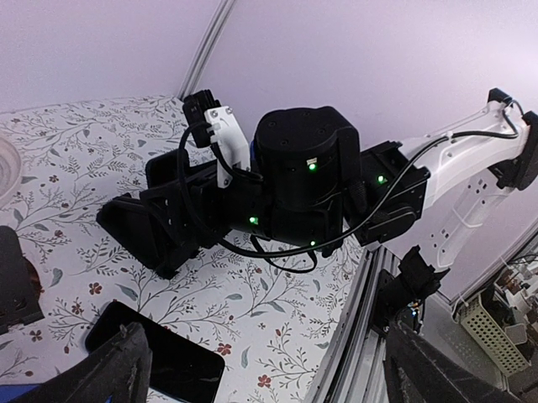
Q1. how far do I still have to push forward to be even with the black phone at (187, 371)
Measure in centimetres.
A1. 9 centimetres.

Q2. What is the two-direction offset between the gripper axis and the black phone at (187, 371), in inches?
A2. Left 3 inches and down 8 inches.

